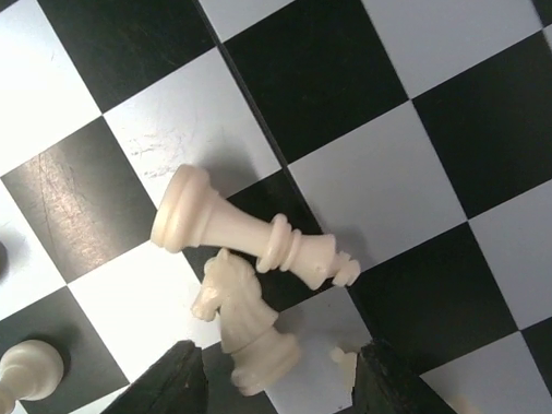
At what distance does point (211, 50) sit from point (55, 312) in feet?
0.26

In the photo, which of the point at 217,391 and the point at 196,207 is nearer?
the point at 196,207

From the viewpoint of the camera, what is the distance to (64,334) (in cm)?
11.2

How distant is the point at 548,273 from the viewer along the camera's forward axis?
0.10 m

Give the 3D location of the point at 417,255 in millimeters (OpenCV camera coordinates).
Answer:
(34, 12, 103)

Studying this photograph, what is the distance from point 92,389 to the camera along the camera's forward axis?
114mm

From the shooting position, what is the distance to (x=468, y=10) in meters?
0.09

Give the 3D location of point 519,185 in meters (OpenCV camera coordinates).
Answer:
(0.057, -0.005, 0.099)

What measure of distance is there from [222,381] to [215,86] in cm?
7.5

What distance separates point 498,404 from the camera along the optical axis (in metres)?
0.11

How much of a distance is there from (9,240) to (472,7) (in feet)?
0.41

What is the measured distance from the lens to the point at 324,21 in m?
0.10

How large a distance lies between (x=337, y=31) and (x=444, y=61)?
0.03 meters

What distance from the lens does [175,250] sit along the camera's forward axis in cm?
9.0

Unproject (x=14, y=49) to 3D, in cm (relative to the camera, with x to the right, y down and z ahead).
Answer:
(-6.2, -3.7, 10.0)

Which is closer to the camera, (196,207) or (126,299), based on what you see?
(196,207)

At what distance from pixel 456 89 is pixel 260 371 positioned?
78mm

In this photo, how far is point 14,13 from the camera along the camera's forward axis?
9.9cm

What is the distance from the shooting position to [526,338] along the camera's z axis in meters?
0.10

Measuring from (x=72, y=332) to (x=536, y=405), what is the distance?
12.2 cm
